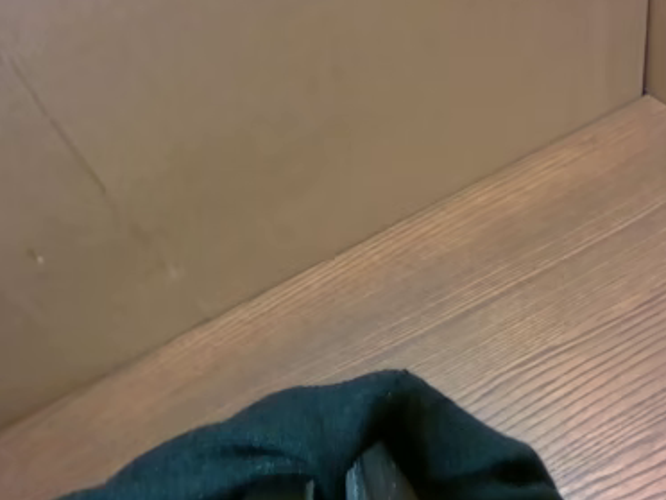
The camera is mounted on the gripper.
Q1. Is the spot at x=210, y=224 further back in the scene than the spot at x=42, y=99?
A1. Yes

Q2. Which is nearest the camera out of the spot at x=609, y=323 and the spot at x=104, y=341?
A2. The spot at x=609, y=323

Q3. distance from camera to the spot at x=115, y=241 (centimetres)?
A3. 63.4 cm

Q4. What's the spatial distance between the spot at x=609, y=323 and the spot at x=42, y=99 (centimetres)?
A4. 58.6 cm

